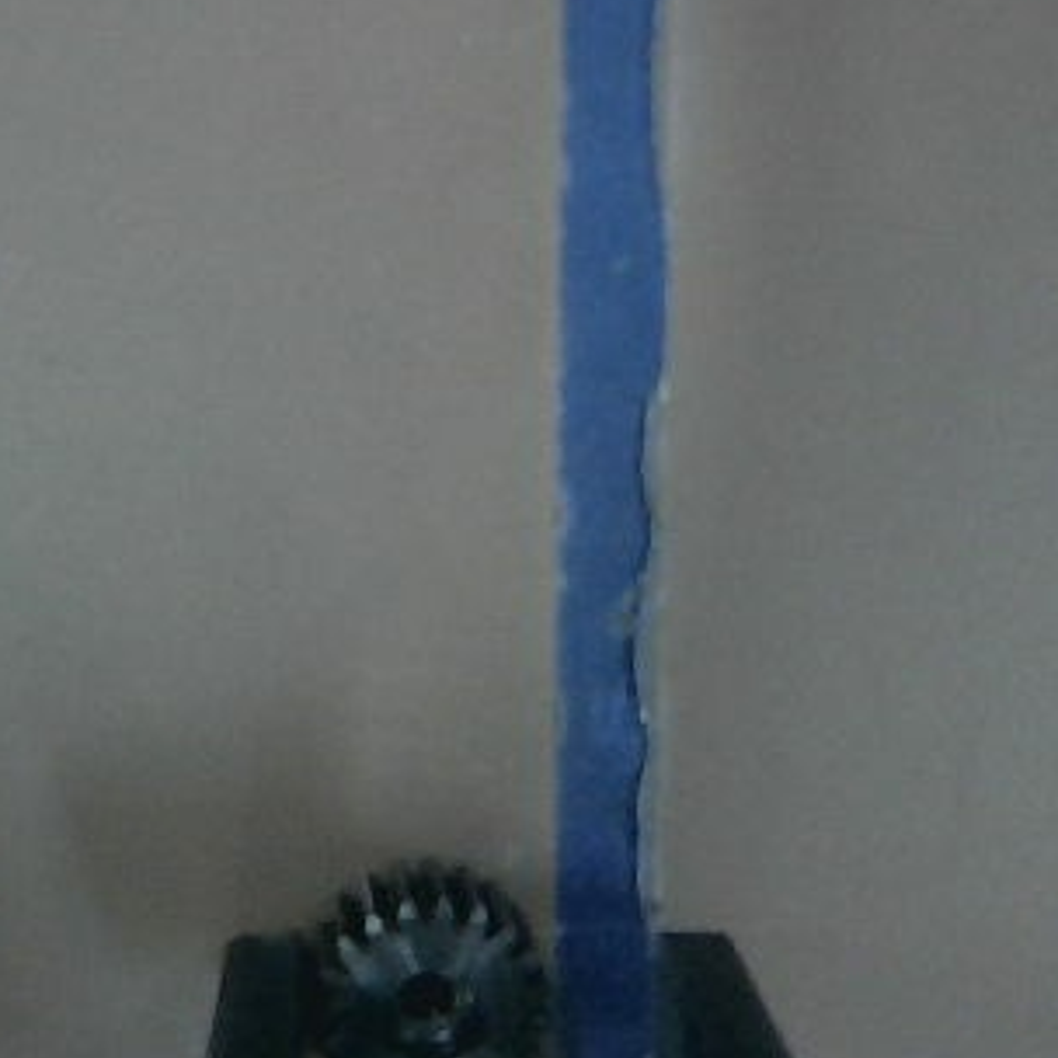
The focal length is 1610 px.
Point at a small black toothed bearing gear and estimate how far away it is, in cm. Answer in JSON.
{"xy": [433, 983], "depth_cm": 14.7}
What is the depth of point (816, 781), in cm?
15.7
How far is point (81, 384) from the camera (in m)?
0.15
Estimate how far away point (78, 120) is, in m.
0.14
